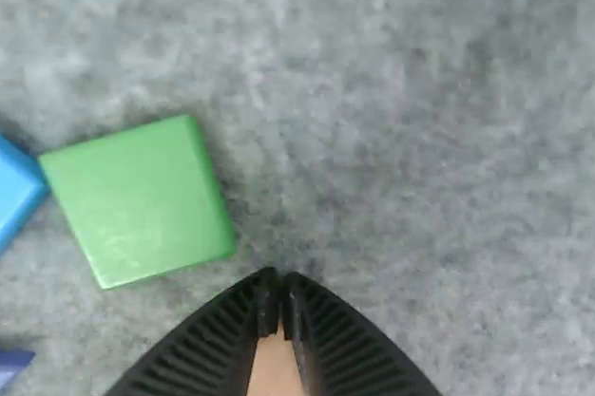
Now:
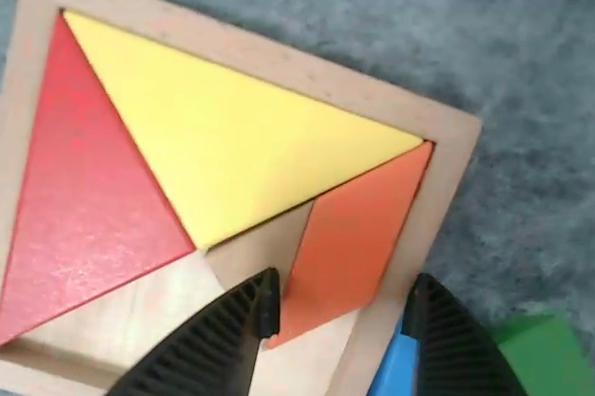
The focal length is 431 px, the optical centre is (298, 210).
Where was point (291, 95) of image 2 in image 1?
out of view
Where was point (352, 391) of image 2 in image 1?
out of view
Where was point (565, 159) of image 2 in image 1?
out of view
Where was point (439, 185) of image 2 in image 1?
out of view
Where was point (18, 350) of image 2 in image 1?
out of view
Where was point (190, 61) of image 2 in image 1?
out of view
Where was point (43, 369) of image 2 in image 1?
out of view
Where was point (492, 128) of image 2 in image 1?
out of view
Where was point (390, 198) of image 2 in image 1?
out of view
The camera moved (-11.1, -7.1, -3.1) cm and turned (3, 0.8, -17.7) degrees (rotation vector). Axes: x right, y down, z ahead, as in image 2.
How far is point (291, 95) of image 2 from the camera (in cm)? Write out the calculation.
Match in image 1: out of view, so can't triangulate
Estimated depth ~ 11.4 cm
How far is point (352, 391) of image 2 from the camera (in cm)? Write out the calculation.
Match in image 1: out of view, so can't triangulate
Estimated depth ~ 13.6 cm
